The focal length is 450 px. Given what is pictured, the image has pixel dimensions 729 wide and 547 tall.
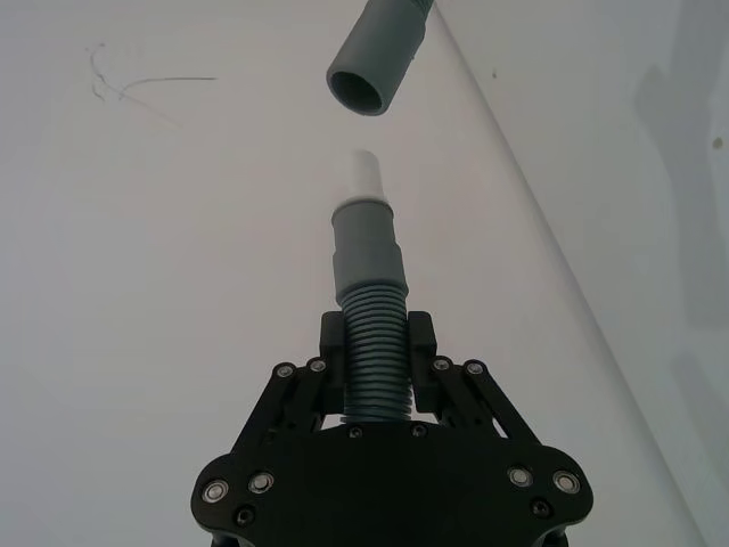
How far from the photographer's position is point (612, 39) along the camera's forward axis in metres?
0.286

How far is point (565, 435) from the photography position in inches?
13.62

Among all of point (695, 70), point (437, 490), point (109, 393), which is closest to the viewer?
point (437, 490)

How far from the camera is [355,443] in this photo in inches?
4.10

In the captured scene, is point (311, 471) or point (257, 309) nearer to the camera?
point (311, 471)

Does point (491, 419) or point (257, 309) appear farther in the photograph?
point (257, 309)

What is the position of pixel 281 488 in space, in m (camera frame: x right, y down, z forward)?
(-0.017, 0.045, 0.094)

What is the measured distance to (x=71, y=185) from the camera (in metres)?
0.417

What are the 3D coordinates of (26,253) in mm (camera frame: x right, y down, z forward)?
(-296, -19, 390)

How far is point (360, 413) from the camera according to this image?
144 millimetres

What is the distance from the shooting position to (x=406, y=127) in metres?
0.478

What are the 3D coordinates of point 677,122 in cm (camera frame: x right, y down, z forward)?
(17.4, -8.5, 24.6)

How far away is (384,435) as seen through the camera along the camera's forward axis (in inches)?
4.21

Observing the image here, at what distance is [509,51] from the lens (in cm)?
40.0

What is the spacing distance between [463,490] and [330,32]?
0.536 metres

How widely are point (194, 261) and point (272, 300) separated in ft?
0.262

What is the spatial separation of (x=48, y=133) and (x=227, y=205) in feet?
0.628

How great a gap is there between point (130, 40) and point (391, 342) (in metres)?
0.507

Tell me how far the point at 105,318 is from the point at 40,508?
14.4 cm

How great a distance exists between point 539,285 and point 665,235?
136mm

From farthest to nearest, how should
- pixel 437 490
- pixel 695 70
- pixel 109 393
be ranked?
pixel 109 393, pixel 695 70, pixel 437 490

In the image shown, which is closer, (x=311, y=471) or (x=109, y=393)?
(x=311, y=471)

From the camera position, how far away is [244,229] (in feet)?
1.390
